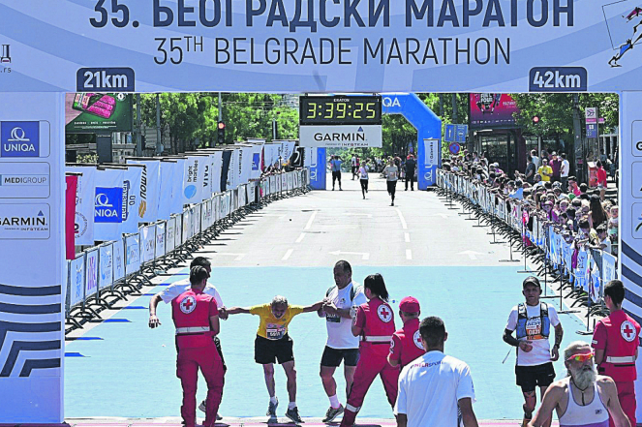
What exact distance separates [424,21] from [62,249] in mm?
4543

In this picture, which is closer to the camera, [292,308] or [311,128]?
[292,308]

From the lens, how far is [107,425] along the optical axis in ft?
41.1

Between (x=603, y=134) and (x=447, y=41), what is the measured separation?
4481 centimetres

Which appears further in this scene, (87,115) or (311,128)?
(87,115)

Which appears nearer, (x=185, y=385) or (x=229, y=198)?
(x=185, y=385)

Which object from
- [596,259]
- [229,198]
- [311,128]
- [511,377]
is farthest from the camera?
[229,198]

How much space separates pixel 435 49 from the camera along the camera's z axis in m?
12.4

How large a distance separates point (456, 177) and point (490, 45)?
3767 cm

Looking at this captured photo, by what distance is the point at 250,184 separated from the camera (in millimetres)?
45962

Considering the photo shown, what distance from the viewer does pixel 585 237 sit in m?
21.9

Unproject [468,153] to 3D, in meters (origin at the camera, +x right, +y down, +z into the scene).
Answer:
(8.61, -3.51, 68.78)

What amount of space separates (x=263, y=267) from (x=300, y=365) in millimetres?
12124

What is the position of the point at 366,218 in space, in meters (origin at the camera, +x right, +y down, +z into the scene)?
(1.62, 0.17, 41.82)

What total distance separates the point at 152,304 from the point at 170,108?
58185 mm

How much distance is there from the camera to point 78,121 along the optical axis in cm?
4412

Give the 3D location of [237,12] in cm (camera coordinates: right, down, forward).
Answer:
(-88, -213, 1244)

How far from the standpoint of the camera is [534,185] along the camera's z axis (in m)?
34.5

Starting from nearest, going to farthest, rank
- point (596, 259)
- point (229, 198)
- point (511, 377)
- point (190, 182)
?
point (511, 377) → point (596, 259) → point (190, 182) → point (229, 198)

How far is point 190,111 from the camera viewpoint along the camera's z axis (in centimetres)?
7180

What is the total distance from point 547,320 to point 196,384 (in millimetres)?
3511

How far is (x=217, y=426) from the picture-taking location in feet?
40.5

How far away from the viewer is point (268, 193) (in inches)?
2019
